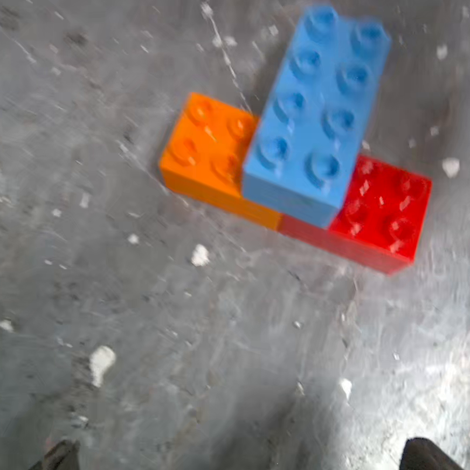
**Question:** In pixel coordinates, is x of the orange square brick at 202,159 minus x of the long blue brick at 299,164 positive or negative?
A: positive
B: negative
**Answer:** B

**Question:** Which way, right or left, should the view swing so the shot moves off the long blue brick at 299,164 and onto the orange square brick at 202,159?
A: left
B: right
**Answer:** A

